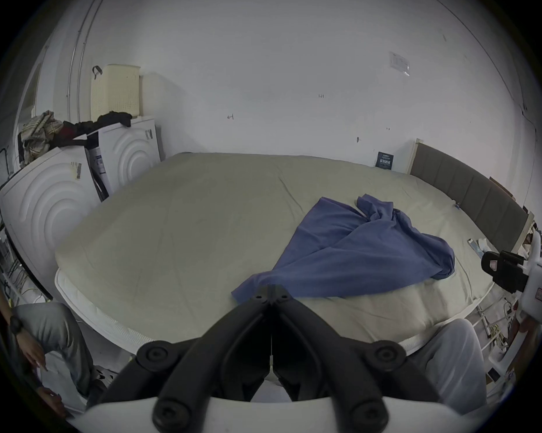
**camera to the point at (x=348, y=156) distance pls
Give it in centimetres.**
117.0 centimetres.

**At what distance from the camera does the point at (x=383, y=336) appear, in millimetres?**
191 millimetres.

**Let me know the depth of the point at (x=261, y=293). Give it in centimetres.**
9.6 centimetres.

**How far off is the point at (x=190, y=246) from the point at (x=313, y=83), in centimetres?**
122.7 centimetres.

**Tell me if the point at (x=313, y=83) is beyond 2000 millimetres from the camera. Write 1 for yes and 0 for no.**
0

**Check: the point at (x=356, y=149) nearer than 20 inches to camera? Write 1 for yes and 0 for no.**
0

